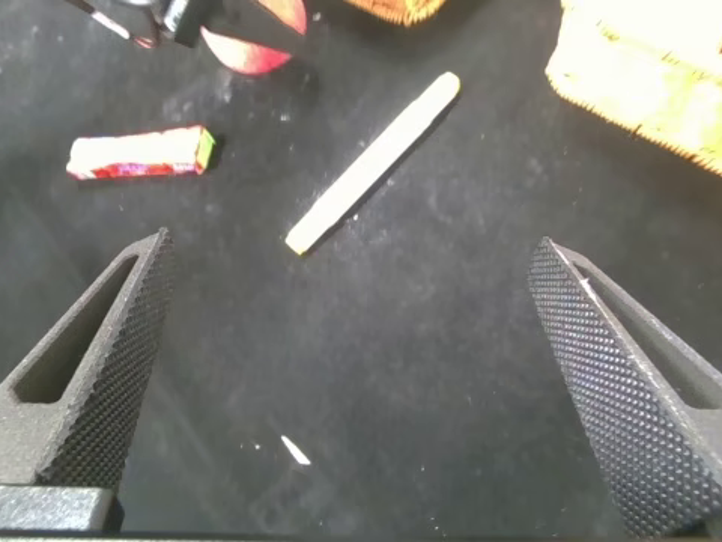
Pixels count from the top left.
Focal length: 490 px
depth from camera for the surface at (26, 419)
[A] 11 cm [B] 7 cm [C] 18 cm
B
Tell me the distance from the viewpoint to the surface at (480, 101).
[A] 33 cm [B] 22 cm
A
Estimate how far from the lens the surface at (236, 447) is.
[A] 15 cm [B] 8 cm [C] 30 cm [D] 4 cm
C
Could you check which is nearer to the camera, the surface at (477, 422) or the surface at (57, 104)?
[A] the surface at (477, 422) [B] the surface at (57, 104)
A
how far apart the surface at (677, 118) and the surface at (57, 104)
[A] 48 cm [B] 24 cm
A
